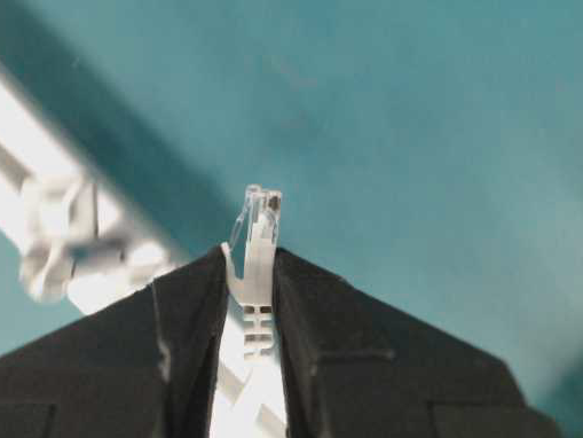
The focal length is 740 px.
Find the depth of the point at (130,79). Use inches.
9.8
Tell me the distance from the viewpoint to the point at (558,158). Use inches.
10.0
Can you measure the point at (558,158) to the point at (436,133)? Use inches.
1.6
Determine whether the point at (225,96) is positioned at a distance of less than 7.5 inches from the camera. Return a boolean.
False
